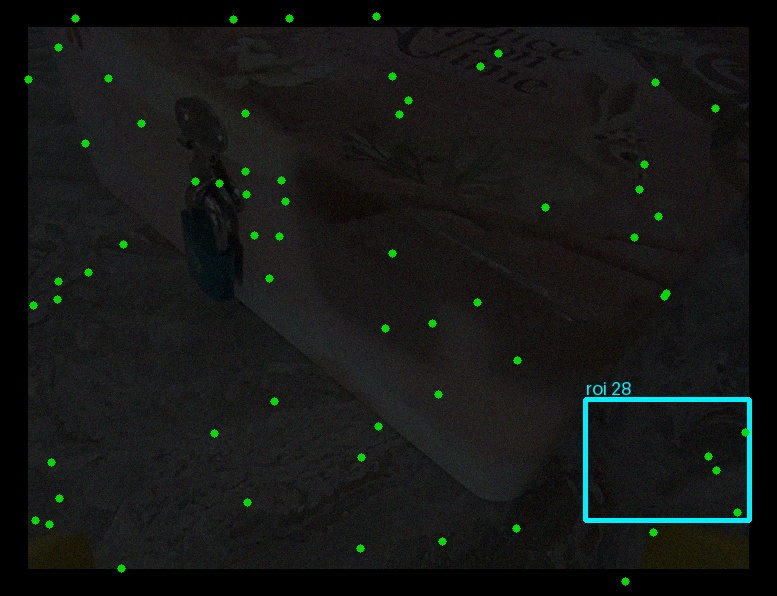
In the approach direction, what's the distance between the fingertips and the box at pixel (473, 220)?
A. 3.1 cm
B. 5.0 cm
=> B
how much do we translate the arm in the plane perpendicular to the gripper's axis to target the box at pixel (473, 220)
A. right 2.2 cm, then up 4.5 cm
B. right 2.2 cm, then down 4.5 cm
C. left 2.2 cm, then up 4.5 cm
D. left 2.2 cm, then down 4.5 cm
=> A
